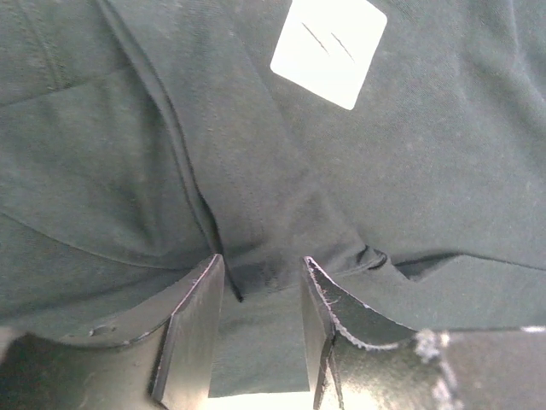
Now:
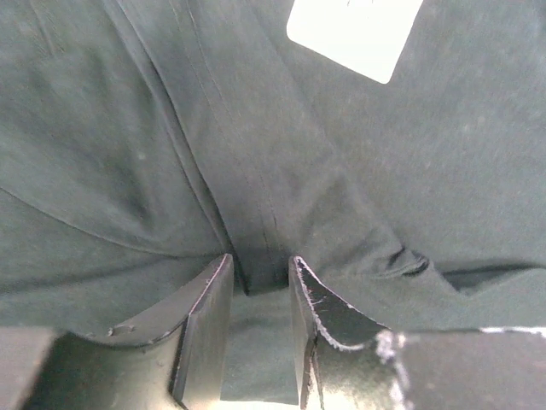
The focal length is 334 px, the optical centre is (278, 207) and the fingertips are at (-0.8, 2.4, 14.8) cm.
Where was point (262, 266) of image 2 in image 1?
[251, 272]
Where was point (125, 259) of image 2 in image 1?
[127, 275]
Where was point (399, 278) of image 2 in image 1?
[365, 272]
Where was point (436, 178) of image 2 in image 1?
[388, 187]
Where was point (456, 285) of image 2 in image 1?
[406, 274]
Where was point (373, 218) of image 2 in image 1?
[343, 224]
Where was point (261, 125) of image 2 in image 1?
[251, 148]
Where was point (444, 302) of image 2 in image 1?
[395, 289]
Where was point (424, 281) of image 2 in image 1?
[384, 273]
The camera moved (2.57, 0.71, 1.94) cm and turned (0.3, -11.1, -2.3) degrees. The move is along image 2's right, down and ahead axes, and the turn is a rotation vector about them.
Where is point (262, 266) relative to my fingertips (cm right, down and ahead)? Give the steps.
Same point in image 1: (251, 272)
Lens distortion: small
Without the rotation = (251, 272) rotated by (-0.3, 11.1, 2.3) degrees = (313, 274)
Parallax in x = 313 − 262 = 51 px
Pixels from centre = 313 − 278 = 35 px
Depth = (focal length × move right − pixels from centre × move ahead) ÷ parallax = (334 × 2.57 − 35 × 1.94) ÷ 51 = (858.38 − 67.9) ÷ 51 = 790.48 ÷ 51 = 15.5 cm
Right of the camera = (x − centre x) × depth ÷ focal length = (262 − 278) × 15.5 ÷ 334 = -0.7 cm
Down from the camera = (y − centre y) × depth ÷ focal length = (266 − 207) × 15.5 ÷ 334 = 2.7 cm
Offset = (right, down, depth) − fingertips = (-0.7, 2.7, 15.5) − (-0.8, 2.4, 14.8) = (0.1, 0.3, 0.7) cm
If I closed now, would that point be between the fingertips? yes
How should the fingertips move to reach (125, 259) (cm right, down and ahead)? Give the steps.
Same point in image 1: (127, 275)
Lens distortion: small
Without the rotation = (127, 275) rotated by (-0.3, 11.1, 2.3) degrees = (197, 268)
Parallax in x = 197 − 125 = 72 px
Pixels from centre = 197 − 278 = -81 px
Depth = (focal length × move right − pixels from centre × move ahead) ÷ parallax = (334 × 2.57 − (-81) × 1.94) ÷ 72 = (858.38 − (-157.14)) ÷ 72 = 1015.52 ÷ 72 = 14.1 cm
Right of the camera = (x − centre x) × depth ÷ focal length = (125 − 278) × 14.1 ÷ 334 = -6.5 cm
Down from the camera = (y − centre y) × depth ÷ focal length = (259 − 207) × 14.1 ÷ 334 = 2.2 cm
Offset = (right, down, depth) − fingertips = (-6.5, 2.2, 14.1) − (-0.8, 2.4, 14.8) = (-5.7, -0.2, -0.7) cm
If I closed now, would that point be between the fingertips? no
